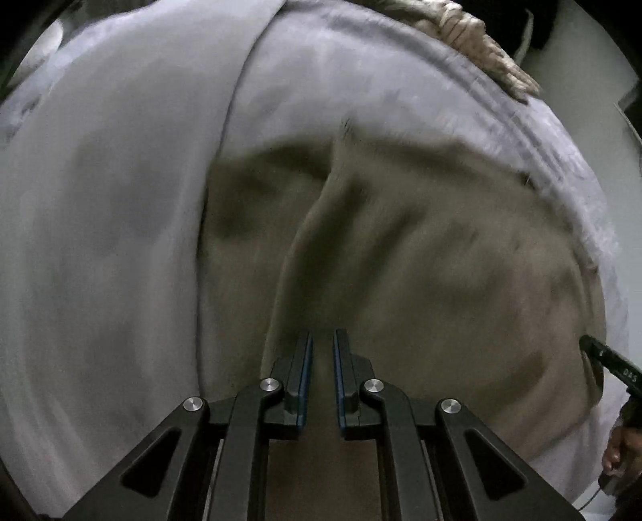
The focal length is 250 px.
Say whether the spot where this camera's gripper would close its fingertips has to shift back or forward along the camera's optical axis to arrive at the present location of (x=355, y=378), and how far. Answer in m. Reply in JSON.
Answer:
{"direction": "back", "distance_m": 0.048}

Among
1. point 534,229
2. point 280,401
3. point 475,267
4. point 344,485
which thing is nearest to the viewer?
point 280,401

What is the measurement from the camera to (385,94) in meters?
0.203

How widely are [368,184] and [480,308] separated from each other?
0.374 ft

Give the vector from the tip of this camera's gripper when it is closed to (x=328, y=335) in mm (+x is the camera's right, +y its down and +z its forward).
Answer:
(3, -1, 1)

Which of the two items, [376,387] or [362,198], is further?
[362,198]

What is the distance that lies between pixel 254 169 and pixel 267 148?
0.024 meters

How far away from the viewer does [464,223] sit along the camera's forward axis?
0.163 meters

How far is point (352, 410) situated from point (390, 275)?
0.089m

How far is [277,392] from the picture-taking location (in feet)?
0.242

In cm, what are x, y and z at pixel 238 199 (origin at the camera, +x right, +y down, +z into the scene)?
(-5.2, -4.6, 14.4)

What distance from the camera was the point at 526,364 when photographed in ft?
0.409

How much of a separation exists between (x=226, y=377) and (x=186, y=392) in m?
0.026

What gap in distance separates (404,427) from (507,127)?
1.214ft

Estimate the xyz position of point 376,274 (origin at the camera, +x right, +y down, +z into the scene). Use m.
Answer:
(0.031, 0.001, 0.143)

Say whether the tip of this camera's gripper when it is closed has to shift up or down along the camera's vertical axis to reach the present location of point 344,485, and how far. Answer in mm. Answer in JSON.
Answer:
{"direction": "down", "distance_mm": 94}

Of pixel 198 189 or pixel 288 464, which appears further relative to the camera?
pixel 198 189

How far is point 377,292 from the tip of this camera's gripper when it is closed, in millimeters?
40

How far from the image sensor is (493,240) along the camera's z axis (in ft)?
0.537

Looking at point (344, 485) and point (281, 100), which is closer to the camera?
point (344, 485)

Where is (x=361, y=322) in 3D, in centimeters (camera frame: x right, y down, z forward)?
(2.2, 2.7, 13.3)

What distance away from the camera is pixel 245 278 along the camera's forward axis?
0.133 meters

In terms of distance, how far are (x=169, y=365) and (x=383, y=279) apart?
13.1 centimetres

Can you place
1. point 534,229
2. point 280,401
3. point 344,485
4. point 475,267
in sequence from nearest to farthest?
point 280,401, point 344,485, point 475,267, point 534,229

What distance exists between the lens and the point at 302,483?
4.17 inches

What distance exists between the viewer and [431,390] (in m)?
0.123

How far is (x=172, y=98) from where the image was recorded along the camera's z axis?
14.3 cm
